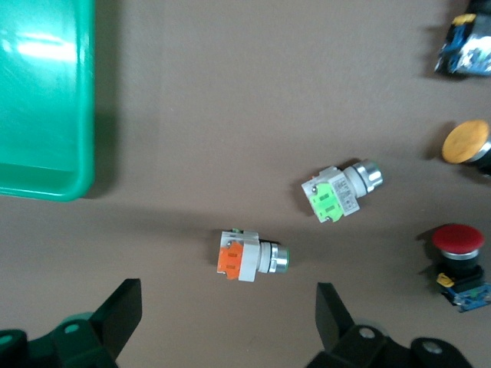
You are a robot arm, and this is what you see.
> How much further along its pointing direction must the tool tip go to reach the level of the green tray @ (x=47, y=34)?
3.3 inches
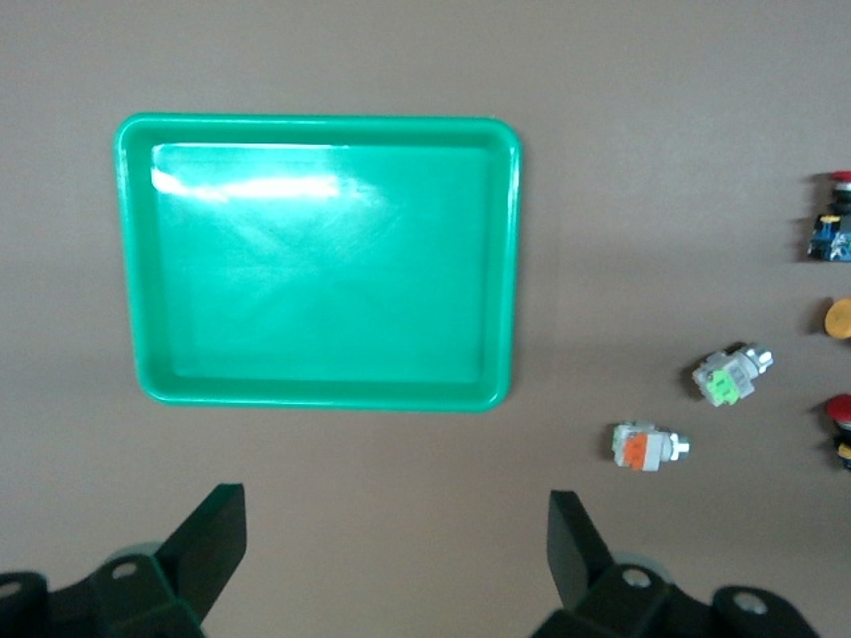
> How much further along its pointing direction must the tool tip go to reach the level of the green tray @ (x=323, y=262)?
12.1 inches
